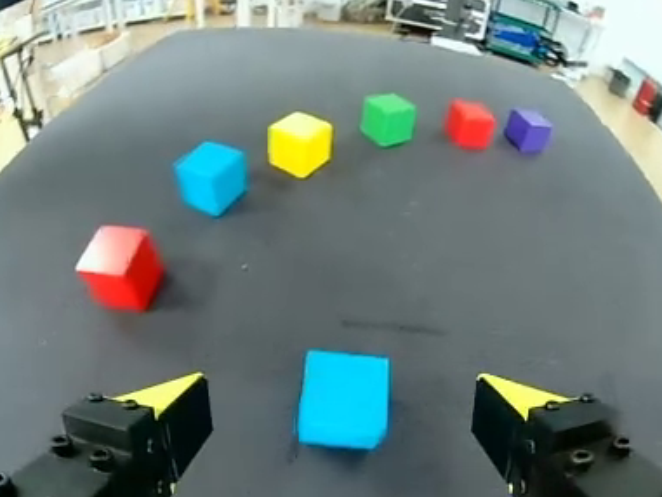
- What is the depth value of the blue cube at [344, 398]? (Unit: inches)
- Looks like 4.7 inches.
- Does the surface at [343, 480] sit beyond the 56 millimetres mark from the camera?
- Yep
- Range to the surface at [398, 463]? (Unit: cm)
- The camera is 13.0 centimetres from the surface at [398, 463].
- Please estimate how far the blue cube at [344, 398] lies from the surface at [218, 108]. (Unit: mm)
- It comes to 282 millimetres.
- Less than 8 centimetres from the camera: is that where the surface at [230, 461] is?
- Nope
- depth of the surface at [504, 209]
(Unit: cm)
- The camera is 23.9 centimetres from the surface at [504, 209].
